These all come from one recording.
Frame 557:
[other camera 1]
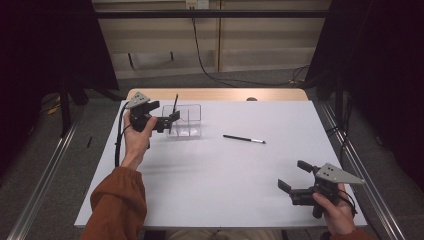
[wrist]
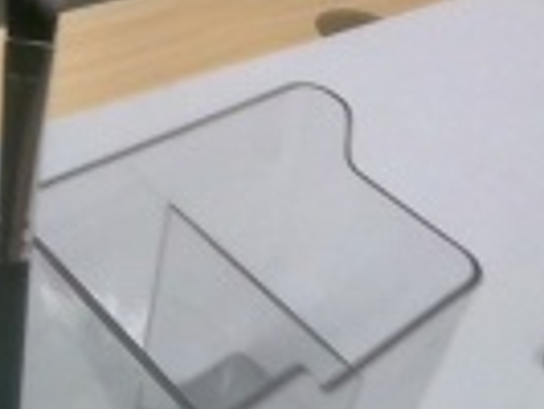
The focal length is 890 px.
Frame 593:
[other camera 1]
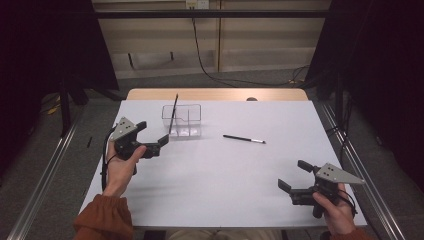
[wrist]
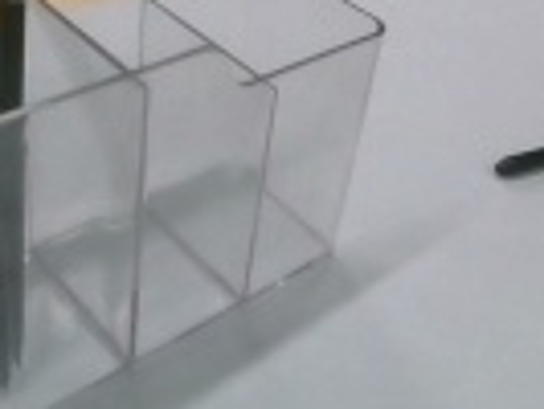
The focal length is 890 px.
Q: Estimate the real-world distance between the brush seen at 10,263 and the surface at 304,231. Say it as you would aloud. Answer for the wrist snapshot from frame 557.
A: nine centimetres
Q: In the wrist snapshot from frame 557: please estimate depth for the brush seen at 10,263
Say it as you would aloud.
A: sixteen centimetres
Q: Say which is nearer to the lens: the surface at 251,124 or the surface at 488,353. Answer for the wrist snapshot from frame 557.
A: the surface at 251,124
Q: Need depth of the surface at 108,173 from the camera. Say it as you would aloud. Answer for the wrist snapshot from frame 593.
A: twenty centimetres
